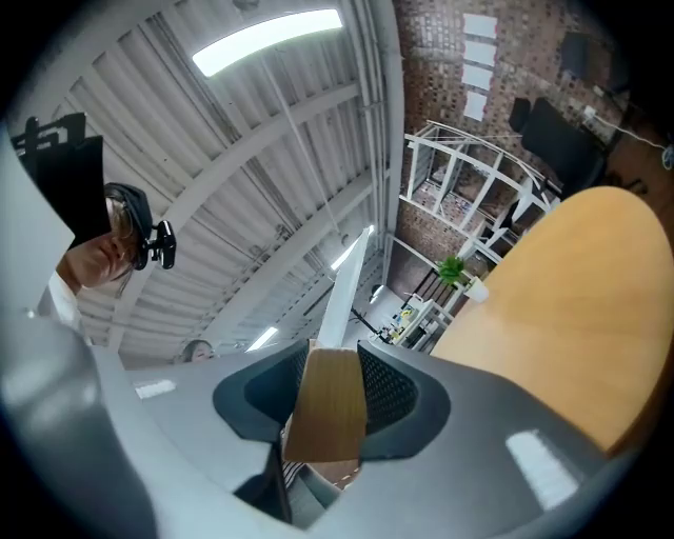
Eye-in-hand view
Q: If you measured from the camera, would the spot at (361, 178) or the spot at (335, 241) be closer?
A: the spot at (361, 178)
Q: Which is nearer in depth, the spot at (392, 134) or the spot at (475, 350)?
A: the spot at (475, 350)
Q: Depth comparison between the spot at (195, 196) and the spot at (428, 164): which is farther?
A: the spot at (428, 164)
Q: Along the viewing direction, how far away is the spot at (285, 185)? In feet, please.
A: approximately 6.6 feet
